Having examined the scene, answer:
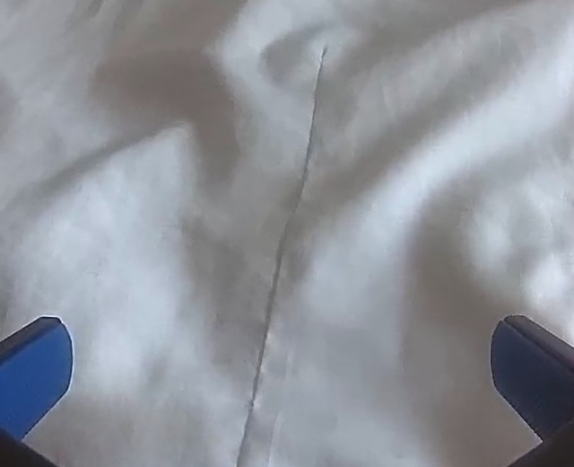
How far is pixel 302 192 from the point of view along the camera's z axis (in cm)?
22.4

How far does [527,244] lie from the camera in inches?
8.18

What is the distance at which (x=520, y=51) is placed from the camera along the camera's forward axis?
24.2cm

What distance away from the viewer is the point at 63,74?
27.5 centimetres

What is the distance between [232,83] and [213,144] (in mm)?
25

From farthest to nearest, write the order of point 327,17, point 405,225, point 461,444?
point 327,17 > point 405,225 > point 461,444

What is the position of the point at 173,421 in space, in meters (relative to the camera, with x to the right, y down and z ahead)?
(-0.032, 0.054, 0.184)

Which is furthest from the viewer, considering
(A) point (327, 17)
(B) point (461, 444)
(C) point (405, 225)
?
(A) point (327, 17)

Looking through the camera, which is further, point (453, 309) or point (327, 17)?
point (327, 17)

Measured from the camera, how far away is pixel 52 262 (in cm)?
20.9

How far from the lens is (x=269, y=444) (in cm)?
18.0

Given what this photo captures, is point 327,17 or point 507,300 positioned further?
point 327,17

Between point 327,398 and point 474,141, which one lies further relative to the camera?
point 474,141

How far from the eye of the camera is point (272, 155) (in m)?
0.232

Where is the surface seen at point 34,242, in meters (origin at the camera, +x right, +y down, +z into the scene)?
(-0.084, 0.004, 0.212)

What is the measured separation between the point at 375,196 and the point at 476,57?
73 millimetres

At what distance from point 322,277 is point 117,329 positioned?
2.57 inches

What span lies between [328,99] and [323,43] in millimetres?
31

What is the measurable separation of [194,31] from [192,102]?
1.50 inches

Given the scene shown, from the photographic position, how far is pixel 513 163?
0.226 m

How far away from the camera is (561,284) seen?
0.199 m

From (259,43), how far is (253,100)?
3.1 cm

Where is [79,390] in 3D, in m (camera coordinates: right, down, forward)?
(-0.061, 0.047, 0.187)
